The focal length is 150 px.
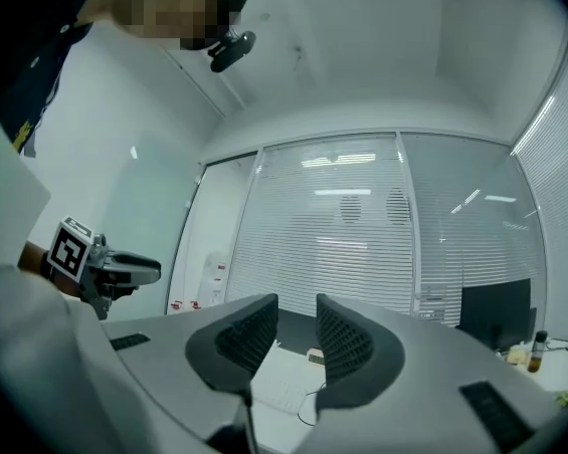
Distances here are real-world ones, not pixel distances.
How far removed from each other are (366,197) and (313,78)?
209.5 cm

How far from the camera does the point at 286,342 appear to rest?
0.852 metres

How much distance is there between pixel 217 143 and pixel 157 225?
4.818 ft

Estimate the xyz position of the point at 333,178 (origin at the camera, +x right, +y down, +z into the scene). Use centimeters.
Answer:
(38.9, -38.6, 113.1)

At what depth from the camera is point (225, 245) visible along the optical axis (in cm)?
148.2

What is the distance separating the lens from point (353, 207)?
996mm

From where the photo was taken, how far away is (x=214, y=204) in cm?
175.6

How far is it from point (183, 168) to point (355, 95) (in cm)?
241.0

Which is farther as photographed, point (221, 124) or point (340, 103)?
point (221, 124)

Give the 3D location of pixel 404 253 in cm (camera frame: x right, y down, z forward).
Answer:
(72.8, 17.3, 76.7)

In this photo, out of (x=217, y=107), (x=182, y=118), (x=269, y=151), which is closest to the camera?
(x=269, y=151)

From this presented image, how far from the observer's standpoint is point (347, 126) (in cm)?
118.7

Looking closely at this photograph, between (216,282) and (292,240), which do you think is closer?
(292,240)

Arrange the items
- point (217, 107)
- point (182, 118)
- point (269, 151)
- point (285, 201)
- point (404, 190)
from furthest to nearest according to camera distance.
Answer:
point (217, 107) > point (182, 118) > point (269, 151) > point (285, 201) > point (404, 190)

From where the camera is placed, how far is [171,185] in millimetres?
1743

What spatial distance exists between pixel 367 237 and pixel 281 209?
2.245ft

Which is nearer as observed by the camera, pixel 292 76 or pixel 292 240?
pixel 292 240

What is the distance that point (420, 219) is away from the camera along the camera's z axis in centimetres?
76.3

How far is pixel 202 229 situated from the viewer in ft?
5.653

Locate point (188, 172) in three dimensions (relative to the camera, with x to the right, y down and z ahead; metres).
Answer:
(-1.394, -0.773, 1.951)

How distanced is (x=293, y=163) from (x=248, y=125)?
1.162 metres

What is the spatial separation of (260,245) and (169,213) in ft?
4.670

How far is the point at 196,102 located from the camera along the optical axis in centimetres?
194.6
